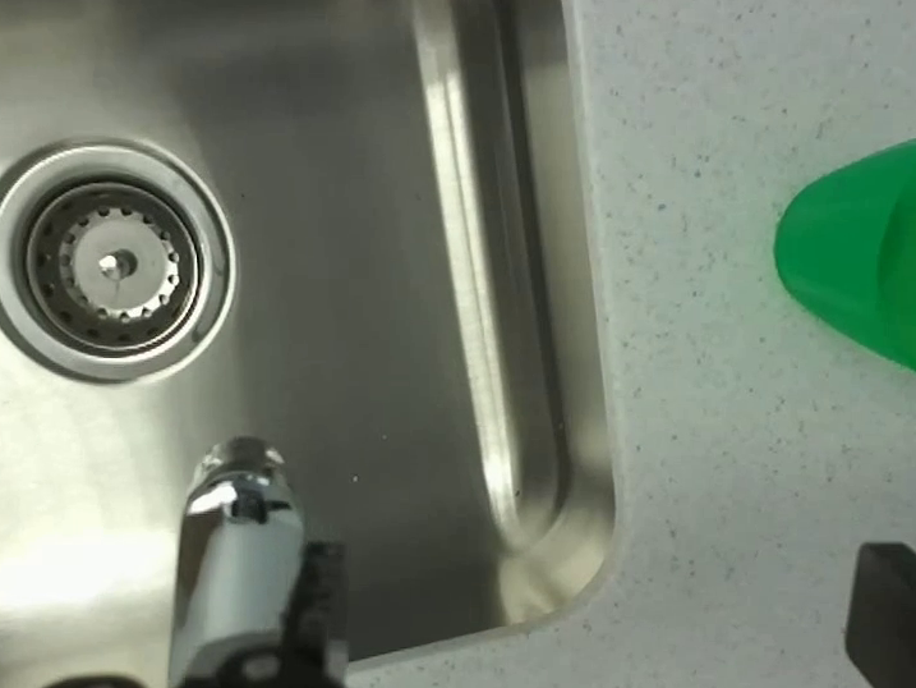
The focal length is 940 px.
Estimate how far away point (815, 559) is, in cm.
38.4
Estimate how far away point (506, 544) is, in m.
0.491
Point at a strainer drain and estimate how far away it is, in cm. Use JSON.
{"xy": [100, 237], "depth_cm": 46.9}
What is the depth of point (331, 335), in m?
0.485
